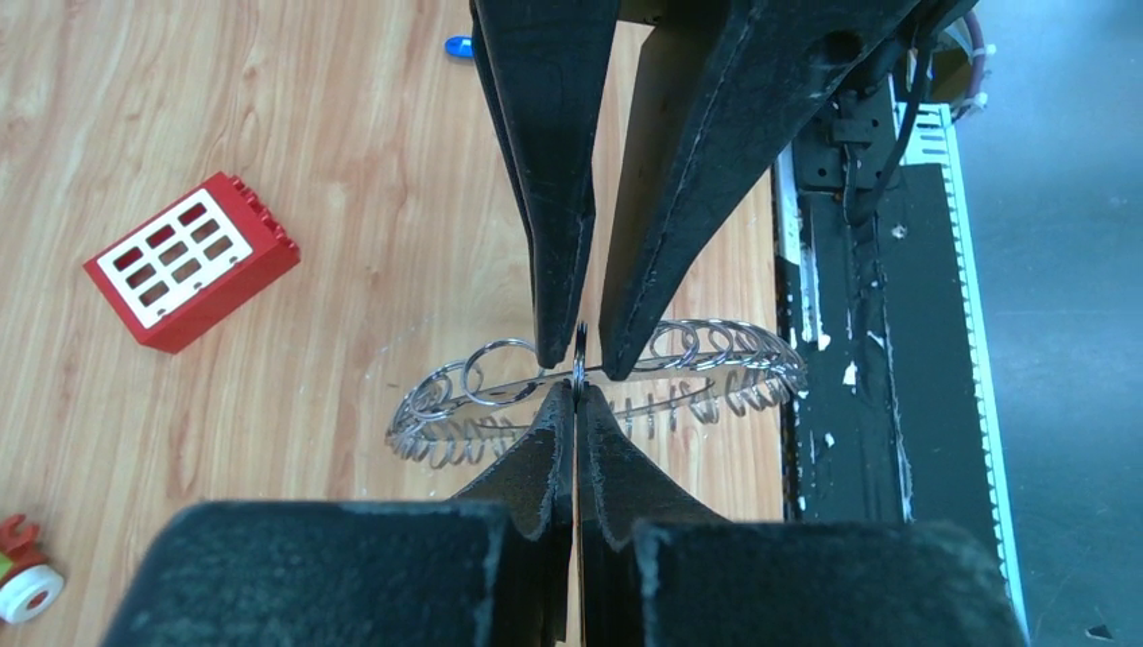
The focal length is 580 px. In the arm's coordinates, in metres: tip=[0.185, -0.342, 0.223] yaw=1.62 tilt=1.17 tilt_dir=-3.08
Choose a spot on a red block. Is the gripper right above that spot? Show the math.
Red block: pixel (212, 250)
Where the gripper would land: (581, 452)
Offset right in the image ≈ -0.220 m
Offset up in the image ≈ 0.112 m
Image right, in the arm's axes = (cos(yaw), sin(yaw)) = (cos(1.62), sin(1.62)) = (-0.049, 0.999)
Image up, in the arm's axes = (-sin(yaw), cos(yaw)) = (-0.999, -0.049)
Move = offset right × image right + offset up × image up = -0.220 × (-0.049, 0.999) + 0.112 × (-0.999, -0.049) = (-0.101, -0.225) m
Target = tip + move = (0.185, -0.342) + (-0.101, -0.225) = (0.084, -0.567) m
Length of the move = √((-0.101)² + (-0.225)²) = 0.247 m
Lined up (within 0.02 m)? 0.247 ≥ 0.02, so no
